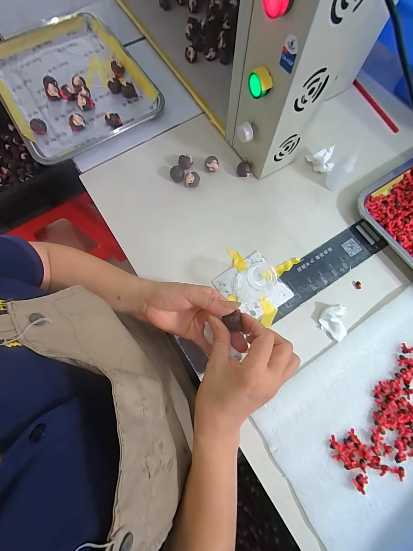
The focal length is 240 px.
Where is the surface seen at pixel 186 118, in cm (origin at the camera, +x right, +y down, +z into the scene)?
(-4.1, -31.3, 47.4)

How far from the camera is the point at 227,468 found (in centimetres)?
23.6

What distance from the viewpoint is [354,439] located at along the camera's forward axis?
30.6cm

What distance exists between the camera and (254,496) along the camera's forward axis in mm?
794

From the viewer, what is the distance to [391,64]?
0.531m

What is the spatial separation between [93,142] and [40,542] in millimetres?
515

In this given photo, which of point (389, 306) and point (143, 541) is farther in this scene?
point (389, 306)

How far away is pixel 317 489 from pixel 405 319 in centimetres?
26.1

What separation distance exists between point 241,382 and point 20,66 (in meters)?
0.742

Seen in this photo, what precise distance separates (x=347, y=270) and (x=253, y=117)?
278 millimetres

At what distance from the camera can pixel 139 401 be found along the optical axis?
0.218 meters

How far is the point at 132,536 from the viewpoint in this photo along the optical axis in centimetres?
17.5

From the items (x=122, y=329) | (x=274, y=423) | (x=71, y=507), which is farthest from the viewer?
(x=274, y=423)

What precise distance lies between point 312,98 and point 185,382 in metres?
0.460

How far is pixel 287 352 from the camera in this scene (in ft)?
0.786

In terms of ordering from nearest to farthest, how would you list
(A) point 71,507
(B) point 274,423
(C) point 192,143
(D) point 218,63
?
(A) point 71,507
(B) point 274,423
(C) point 192,143
(D) point 218,63

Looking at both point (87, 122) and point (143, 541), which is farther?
point (87, 122)

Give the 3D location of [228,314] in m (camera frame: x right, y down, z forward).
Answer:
(0.024, 0.044, 0.266)

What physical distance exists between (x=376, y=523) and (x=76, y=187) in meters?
0.847

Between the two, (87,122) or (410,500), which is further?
(87,122)

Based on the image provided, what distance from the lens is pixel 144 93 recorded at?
472 mm

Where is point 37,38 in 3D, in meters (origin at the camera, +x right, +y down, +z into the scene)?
(-0.374, -0.524, 0.526)

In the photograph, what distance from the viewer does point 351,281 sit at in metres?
0.376
